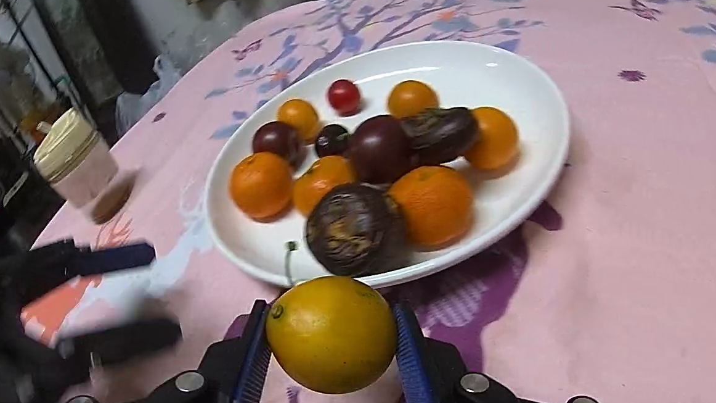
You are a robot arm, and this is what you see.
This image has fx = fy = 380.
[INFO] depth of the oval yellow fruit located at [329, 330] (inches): 4
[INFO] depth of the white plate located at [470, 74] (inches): 11
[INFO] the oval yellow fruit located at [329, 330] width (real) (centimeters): 4
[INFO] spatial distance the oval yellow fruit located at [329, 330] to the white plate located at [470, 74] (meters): 0.26
